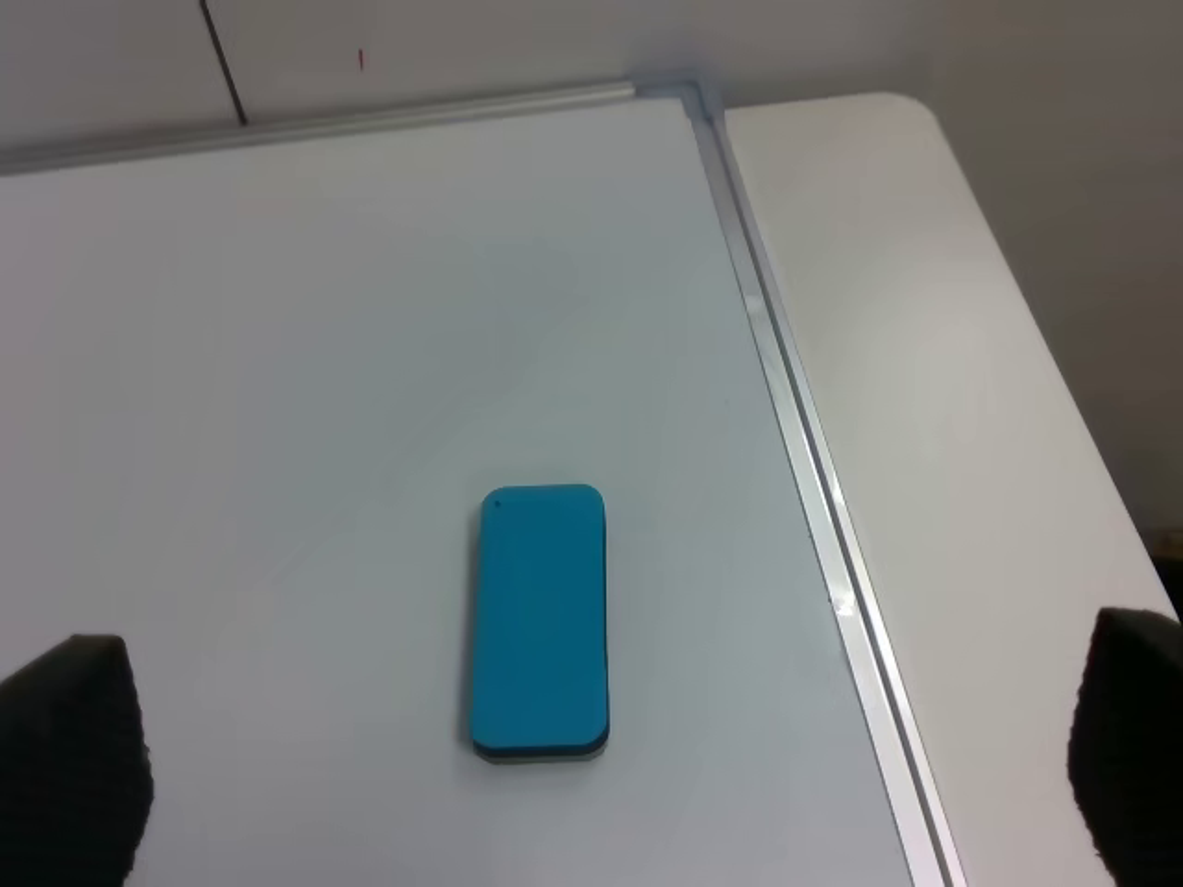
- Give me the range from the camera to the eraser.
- around 43.9 centimetres
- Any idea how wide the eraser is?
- around 5.3 centimetres
